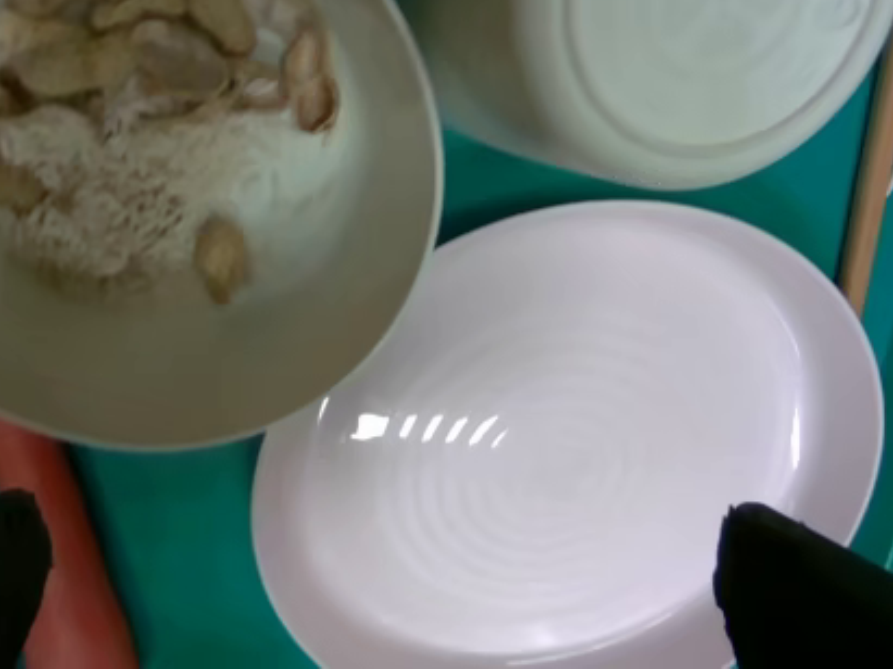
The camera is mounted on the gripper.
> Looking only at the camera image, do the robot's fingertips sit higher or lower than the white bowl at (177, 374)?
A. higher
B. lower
B
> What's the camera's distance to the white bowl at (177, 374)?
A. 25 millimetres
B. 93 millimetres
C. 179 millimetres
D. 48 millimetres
C
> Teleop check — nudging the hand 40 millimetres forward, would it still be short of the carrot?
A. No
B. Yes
B
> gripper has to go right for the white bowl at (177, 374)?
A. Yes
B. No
B
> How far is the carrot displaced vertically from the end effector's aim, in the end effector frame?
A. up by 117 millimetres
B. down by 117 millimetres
B
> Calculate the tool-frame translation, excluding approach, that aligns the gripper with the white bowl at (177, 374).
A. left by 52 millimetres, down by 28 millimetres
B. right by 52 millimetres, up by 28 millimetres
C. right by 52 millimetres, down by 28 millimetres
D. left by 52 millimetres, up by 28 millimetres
A
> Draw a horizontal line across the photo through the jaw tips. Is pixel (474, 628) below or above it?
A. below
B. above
A
